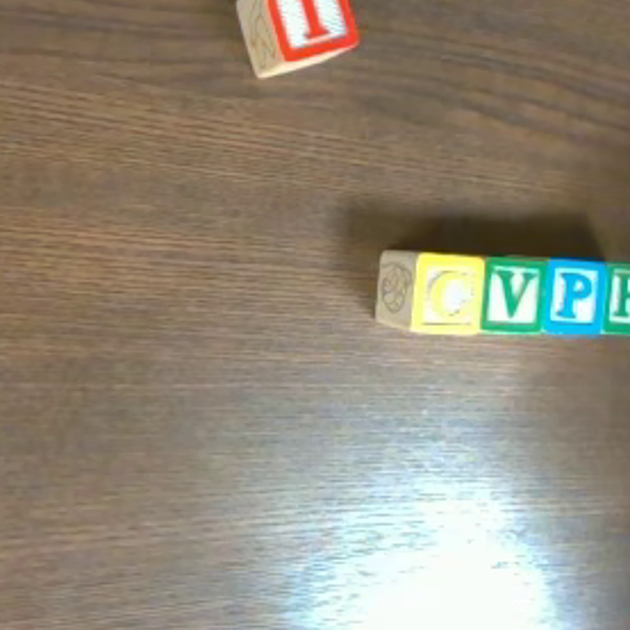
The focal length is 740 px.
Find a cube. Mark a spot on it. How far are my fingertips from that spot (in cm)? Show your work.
Where the fingertips would meet: at (289, 515), depth ≈ 9.5 cm
Cube: at (292, 10), depth ≈ 25.4 cm
Forward = object depth − fingertip depth = 25.4 − 9.5 = 15.9 cm
Right of the fingertips ≈ -0.1 cm
Down from the fingertips ≈ -11.7 cm
Straight-line distance = √(forward² + right² + down²) = √(15.9² + (-0.1)² + (-11.7)²) = 19.7 cm
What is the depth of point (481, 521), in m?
0.326
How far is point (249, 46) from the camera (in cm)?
27.8
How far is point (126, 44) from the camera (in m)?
0.264
